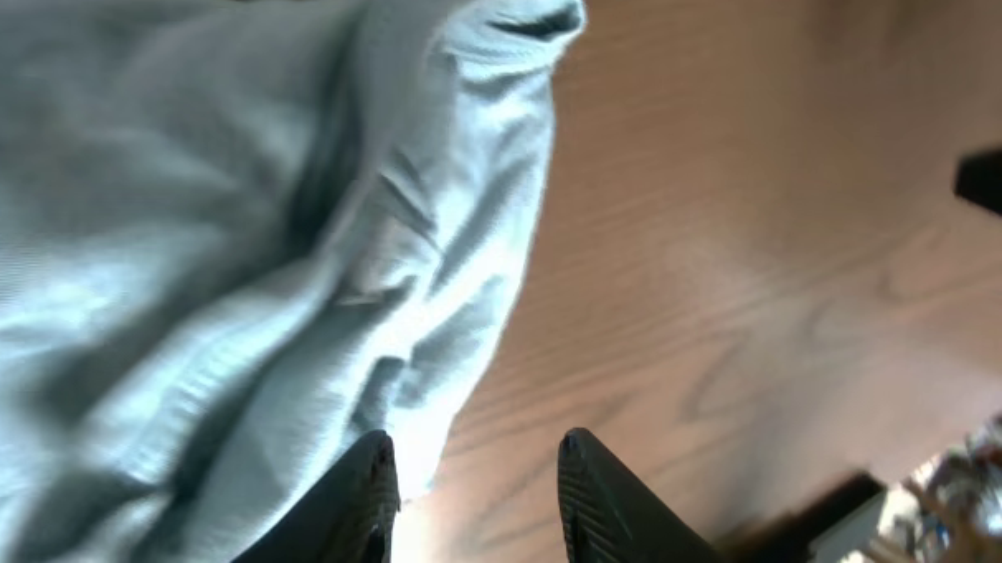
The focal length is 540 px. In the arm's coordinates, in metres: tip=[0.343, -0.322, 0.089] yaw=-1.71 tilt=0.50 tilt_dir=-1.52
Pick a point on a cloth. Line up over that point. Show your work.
Cloth: pixel (248, 169)
Spot straight below the gripper: (350, 294)
Offset right in the picture ≈ -0.022 m
Offset up in the picture ≈ 0.036 m
Picture right, in the arm's axes = (cos(yaw), sin(yaw)) = (cos(-1.71), sin(-1.71)) = (-0.139, -0.990)
Picture up, in the arm's axes = (-sin(yaw), cos(yaw)) = (0.990, -0.139)
Move = offset right × picture right + offset up × picture up = -0.022 × (-0.139, -0.990) + 0.036 × (0.990, -0.139) = (0.039, 0.017) m
New position = tip + move = (0.343, -0.322) + (0.039, 0.017) = (0.382, -0.305) m
Distance to move = √(0.039² + 0.017²) = 0.043 m
Lined up already (within 0.02 m)? 0.043 ≥ 0.02, so no
